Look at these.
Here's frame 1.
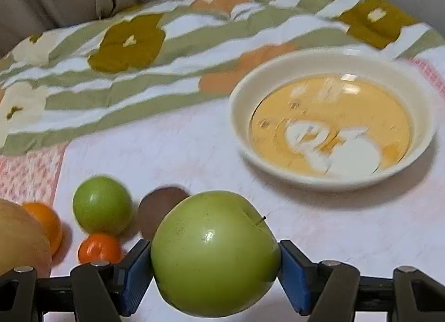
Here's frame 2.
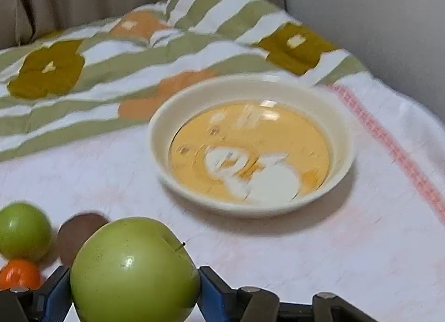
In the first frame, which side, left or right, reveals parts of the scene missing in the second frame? left
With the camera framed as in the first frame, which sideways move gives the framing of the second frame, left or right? right
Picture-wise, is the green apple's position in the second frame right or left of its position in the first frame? left
